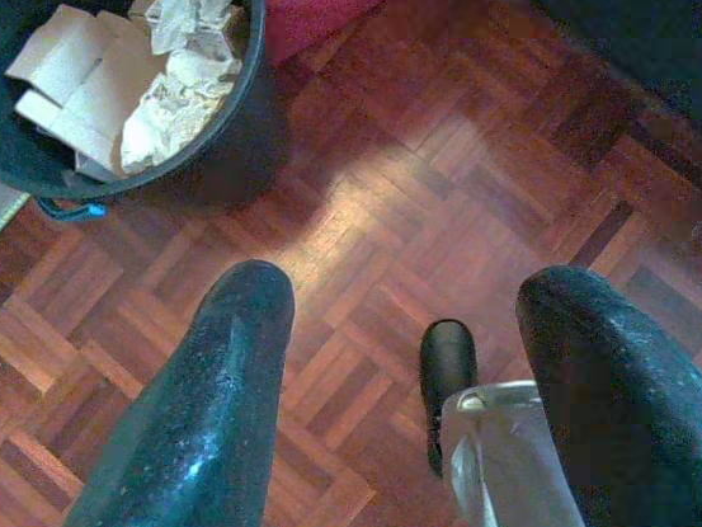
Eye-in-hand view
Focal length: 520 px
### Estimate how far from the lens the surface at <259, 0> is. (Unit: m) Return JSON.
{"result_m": 0.429}

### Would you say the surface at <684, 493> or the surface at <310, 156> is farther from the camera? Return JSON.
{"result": "surface at <310, 156>"}

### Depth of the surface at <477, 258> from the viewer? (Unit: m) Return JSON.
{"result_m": 0.654}

